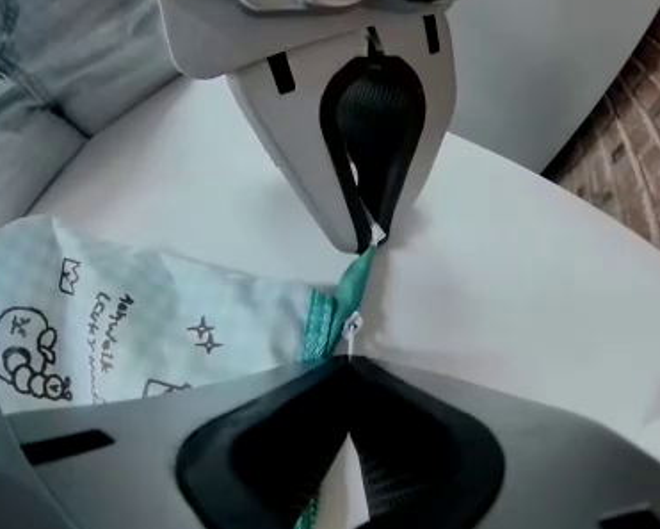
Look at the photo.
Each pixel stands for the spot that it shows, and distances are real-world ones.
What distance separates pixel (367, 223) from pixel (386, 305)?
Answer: 1.8 inches
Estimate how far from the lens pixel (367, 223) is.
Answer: 5.0 inches
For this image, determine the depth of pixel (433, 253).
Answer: 6.0 inches
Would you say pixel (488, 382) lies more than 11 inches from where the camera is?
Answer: No
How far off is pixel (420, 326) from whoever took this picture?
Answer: 5.3 inches
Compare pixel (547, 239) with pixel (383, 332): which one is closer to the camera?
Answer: Pixel (383, 332)
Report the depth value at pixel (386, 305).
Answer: 5.5 inches
